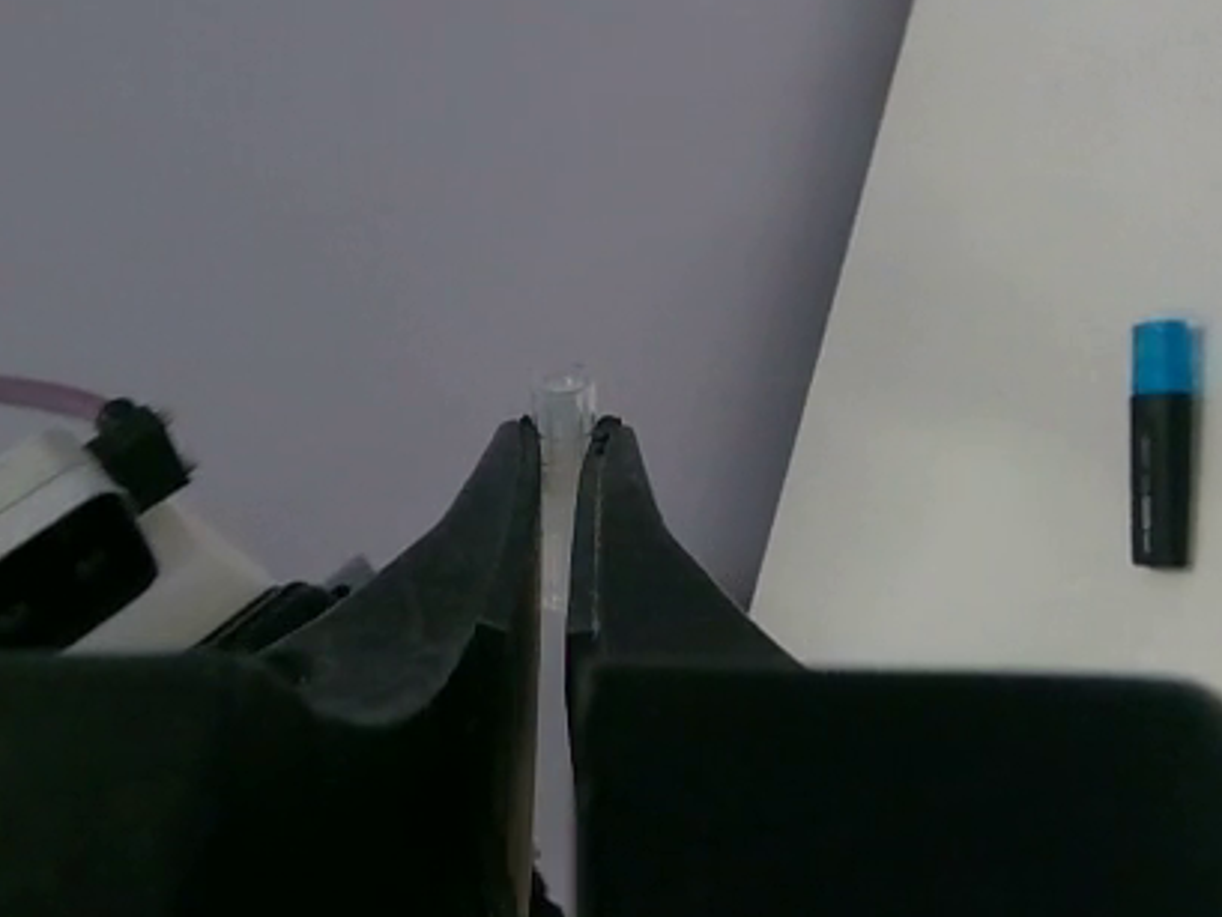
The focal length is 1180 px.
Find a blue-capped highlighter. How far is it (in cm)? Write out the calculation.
Position in the image: (1163, 342)
Edge pixels: (1163, 321), (1163, 569)
Apparent size = 569 - 321 = 248 px
Actual size ≈ 10.5 cm
Depth = focal length × actual size / apparent size = 1180 × 10.5 / 248 = 50.0 cm
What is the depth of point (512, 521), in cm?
10.8
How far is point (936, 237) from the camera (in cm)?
68.7
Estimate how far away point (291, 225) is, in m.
0.69
